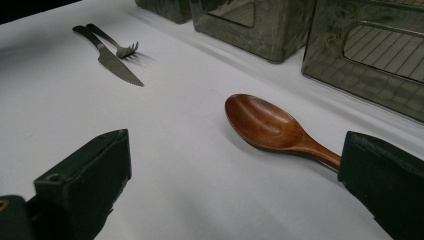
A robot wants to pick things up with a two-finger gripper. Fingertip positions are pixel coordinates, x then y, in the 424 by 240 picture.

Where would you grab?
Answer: [[253, 175], [285, 100]]

